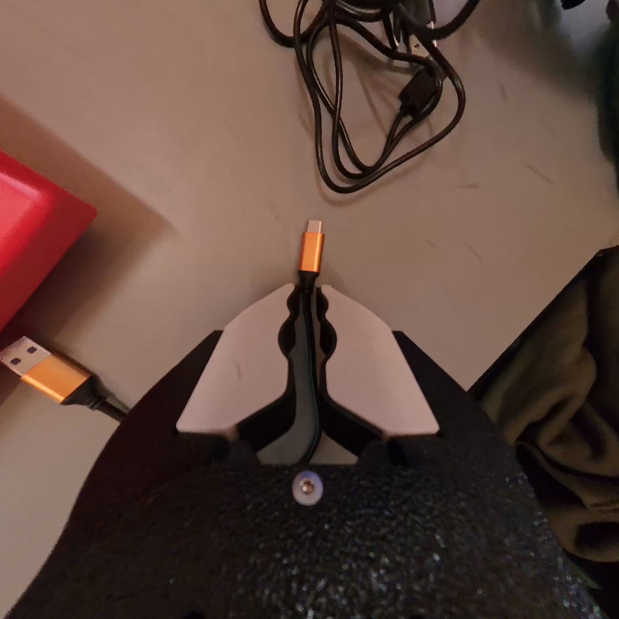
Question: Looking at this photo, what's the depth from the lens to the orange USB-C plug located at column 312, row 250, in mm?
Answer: 134 mm

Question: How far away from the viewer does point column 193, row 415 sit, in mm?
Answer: 66 mm

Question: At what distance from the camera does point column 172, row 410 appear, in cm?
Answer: 6.7 cm

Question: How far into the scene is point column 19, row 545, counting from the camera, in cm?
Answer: 12.5 cm

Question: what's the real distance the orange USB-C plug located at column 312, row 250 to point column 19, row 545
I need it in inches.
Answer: 7.9 in

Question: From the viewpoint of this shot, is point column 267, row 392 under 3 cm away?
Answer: no

